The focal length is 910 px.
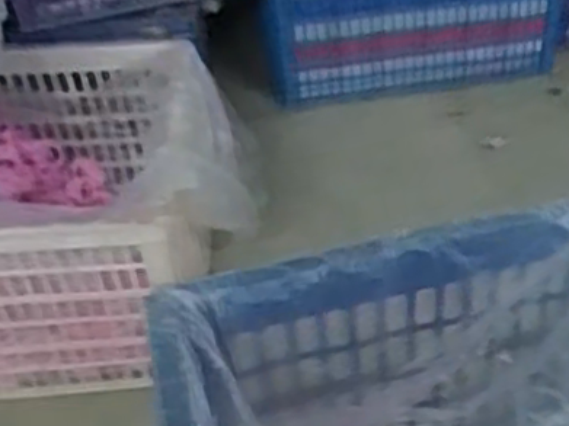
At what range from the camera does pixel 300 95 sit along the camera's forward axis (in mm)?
2431

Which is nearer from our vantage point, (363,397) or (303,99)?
(363,397)

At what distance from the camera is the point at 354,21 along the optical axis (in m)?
2.33

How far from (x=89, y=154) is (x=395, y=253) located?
1.35 m

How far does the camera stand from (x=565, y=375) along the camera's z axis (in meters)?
0.96

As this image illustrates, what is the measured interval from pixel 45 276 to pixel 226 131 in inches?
19.73

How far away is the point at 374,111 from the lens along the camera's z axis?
2384 millimetres

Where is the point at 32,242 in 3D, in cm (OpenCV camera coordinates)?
(-38.7, 5.1, 154.6)

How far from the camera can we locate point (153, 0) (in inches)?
79.23

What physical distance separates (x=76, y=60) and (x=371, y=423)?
1176 millimetres

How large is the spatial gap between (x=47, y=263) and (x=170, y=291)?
2.736ft

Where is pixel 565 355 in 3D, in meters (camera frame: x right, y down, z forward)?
(0.303, 0.153, 0.949)

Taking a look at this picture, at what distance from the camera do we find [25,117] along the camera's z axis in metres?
2.03

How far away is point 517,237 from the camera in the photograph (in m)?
0.85

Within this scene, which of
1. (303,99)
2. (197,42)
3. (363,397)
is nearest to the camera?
(363,397)

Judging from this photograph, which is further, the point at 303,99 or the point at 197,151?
the point at 303,99

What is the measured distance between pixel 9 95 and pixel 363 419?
1294mm

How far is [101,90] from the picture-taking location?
1.96 meters

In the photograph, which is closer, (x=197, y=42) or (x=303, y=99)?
(x=197, y=42)

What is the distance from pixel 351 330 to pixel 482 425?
0.22 metres

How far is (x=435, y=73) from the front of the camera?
2.45 meters

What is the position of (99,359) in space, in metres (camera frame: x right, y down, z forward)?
(-0.333, 0.275, 1.760)

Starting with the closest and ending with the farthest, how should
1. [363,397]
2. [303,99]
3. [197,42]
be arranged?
[363,397] → [197,42] → [303,99]
